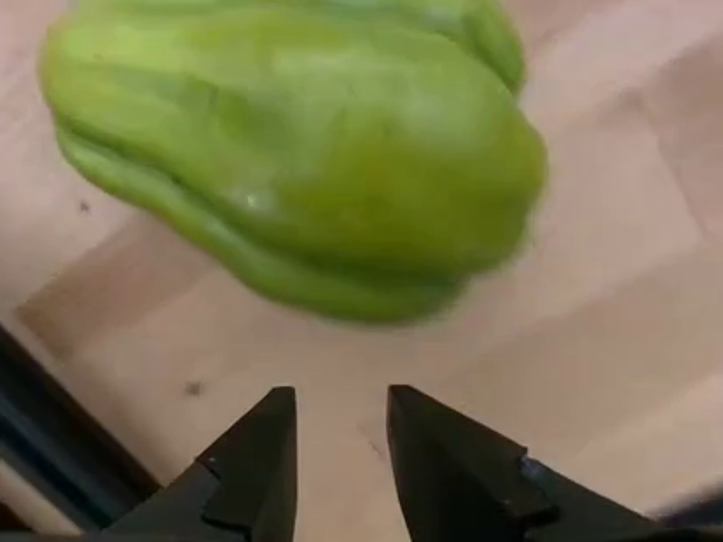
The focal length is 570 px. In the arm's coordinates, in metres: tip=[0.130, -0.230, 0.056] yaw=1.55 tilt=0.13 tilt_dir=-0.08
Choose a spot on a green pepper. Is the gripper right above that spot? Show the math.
Green pepper: pixel (302, 121)
Spot straight below the gripper: (322, 285)
Error right in the image ~ -0.007 m
Error up in the image ~ 0.052 m
Image right, in the arm's axes = (cos(yaw), sin(yaw)) = (cos(1.55), sin(1.55)) = (0.021, 1.000)
Image up, in the arm's axes = (-sin(yaw), cos(yaw)) = (-1.000, 0.021)
Move = error right * image right + error up * image up = -0.007 * (0.021, 1.000) + 0.052 * (-1.000, 0.021) = (-0.052, -0.006) m
New position = tip + move = (0.130, -0.230) + (-0.052, -0.006) = (0.078, -0.236) m
Distance to move = sqrt((-0.052)**2 + (-0.006)**2) = 0.052 m
Lined up (within 0.02 m)? 0.052 >= 0.02, so no
